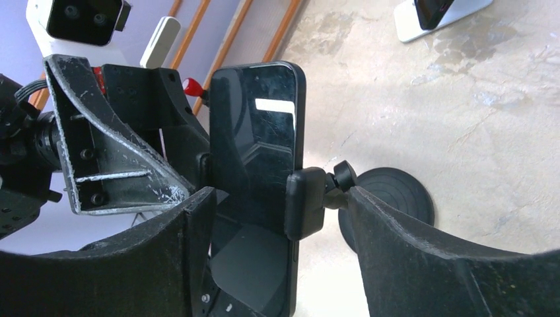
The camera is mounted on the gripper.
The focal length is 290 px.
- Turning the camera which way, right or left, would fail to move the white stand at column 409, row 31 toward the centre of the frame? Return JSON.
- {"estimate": "left"}
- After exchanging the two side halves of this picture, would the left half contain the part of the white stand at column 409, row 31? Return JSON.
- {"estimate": "yes"}
